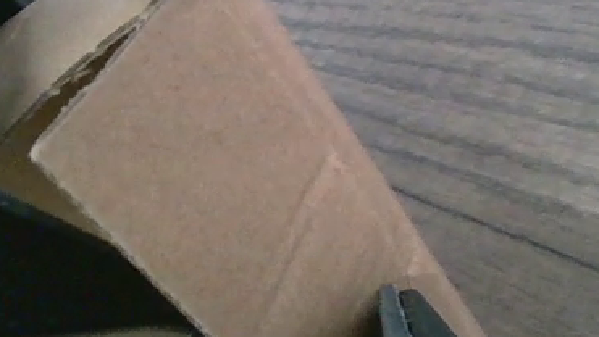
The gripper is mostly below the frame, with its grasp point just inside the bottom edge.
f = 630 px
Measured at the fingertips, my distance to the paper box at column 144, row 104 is 4.9 cm.
